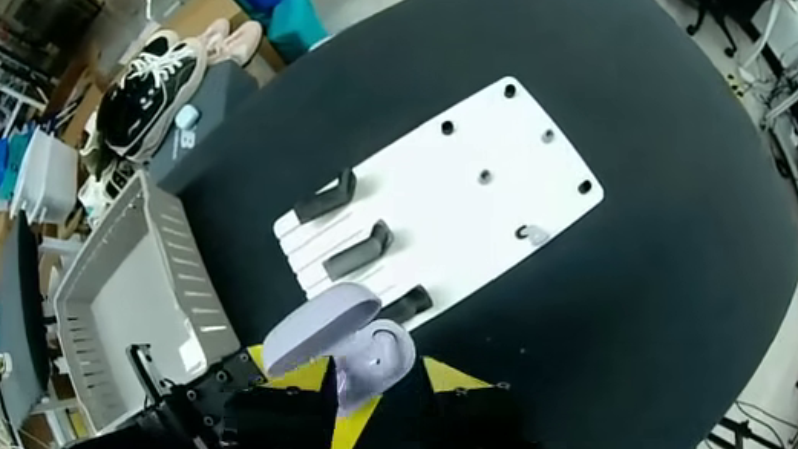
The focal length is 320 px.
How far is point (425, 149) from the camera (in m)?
0.30
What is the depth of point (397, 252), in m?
0.29
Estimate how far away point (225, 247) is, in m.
0.34
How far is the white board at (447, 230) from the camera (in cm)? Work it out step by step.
Physical span ≈ 15.9 cm
Edge pixels: (390, 144), (483, 285)
Apparent span = √((483 − 390)² + (285 − 144)²) = 169 px
Depth = focal length × physical span / apparent span = 320 × 15.9 / 169 = 30.1 cm
